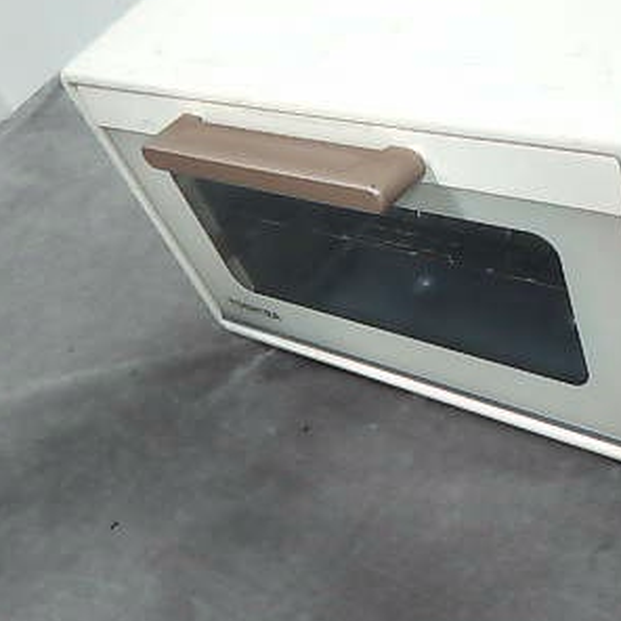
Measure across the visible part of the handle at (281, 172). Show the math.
Physical span ≈ 2.5 cm
Opposite edges: (278, 195), (287, 136)
Span in pixels = √((287 − 278)² + (195 − 136)²) = 60 px
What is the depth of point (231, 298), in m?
0.56
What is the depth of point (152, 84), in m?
0.41
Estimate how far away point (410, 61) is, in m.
0.36
